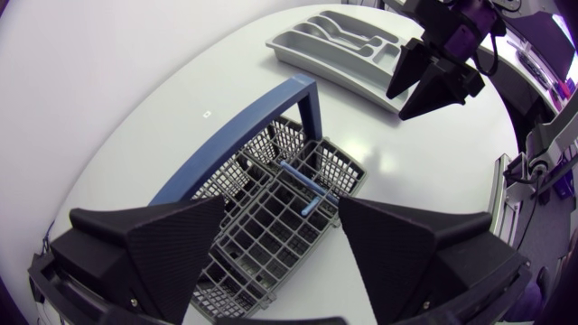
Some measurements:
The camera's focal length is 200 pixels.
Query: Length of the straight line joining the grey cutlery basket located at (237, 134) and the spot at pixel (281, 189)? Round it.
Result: Roughly 0.10 metres in a straight line.
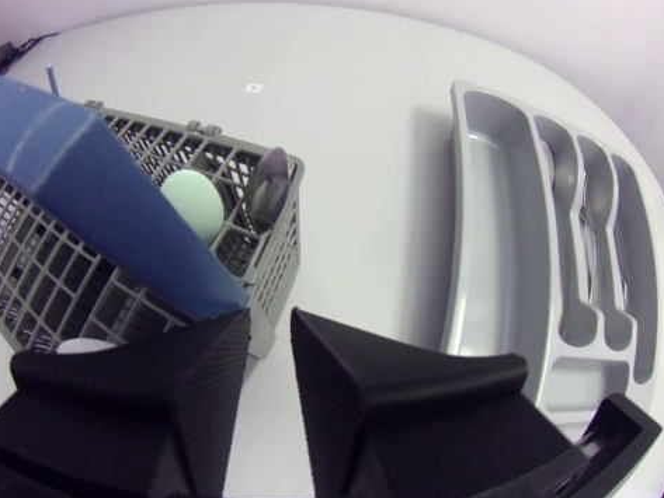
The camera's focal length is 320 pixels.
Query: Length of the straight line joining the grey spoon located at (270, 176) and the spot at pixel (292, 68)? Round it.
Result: Roughly 0.29 metres in a straight line.
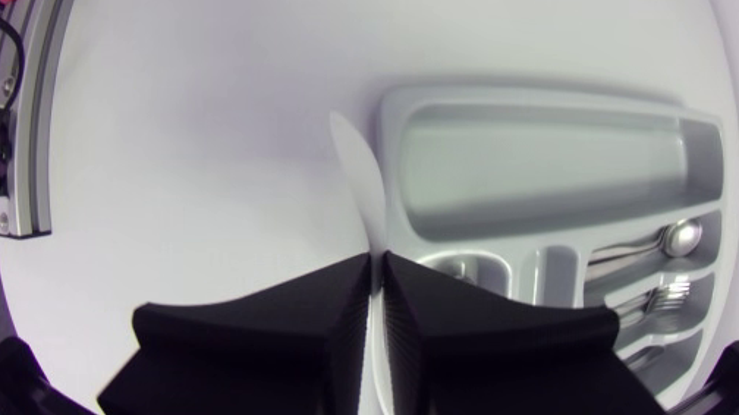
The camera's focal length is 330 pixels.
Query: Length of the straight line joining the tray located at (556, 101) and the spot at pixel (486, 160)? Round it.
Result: Roughly 0.06 metres in a straight line.
